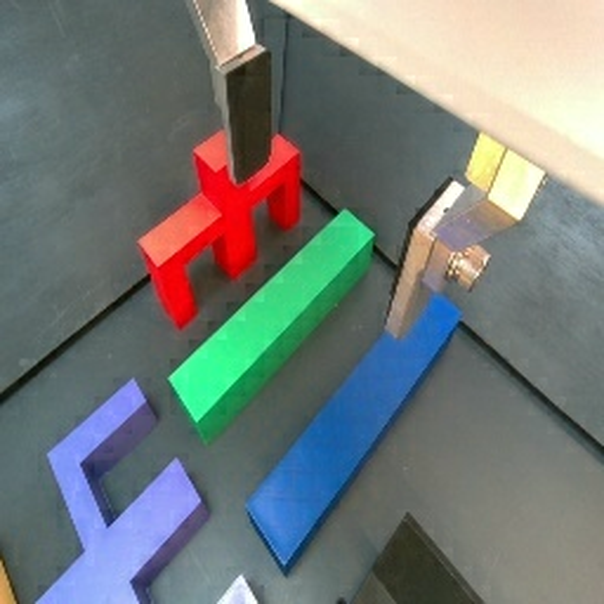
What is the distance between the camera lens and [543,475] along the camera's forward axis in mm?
278

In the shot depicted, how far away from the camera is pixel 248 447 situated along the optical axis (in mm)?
288

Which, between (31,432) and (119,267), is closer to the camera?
(31,432)

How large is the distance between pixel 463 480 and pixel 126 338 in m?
0.30

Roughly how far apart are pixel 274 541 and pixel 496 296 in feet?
0.79

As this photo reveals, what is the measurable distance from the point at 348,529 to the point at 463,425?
4.49 inches

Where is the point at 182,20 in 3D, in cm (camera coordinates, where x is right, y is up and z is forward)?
(-11.2, 21.3, 36.5)

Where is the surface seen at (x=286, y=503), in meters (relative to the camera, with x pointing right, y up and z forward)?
(-0.005, -0.095, 0.234)

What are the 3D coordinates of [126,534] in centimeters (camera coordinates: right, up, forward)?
(-10.7, -10.9, 23.2)

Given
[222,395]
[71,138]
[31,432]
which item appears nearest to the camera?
[222,395]

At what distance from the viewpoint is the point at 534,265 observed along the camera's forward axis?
305 mm

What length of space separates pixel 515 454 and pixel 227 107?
284 millimetres

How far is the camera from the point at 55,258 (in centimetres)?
31.7

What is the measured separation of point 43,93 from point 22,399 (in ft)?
0.64

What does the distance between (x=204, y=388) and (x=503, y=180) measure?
225mm

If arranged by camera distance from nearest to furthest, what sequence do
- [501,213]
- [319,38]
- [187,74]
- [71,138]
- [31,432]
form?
[501,213] → [31,432] → [71,138] → [187,74] → [319,38]

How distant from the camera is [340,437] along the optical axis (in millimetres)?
253

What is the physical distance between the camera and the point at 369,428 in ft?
0.84

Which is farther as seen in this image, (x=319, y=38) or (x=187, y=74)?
(x=319, y=38)

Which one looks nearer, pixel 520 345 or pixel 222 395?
pixel 222 395

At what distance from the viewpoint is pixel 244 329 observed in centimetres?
29.4

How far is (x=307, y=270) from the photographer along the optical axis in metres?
0.32

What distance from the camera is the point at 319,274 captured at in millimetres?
320
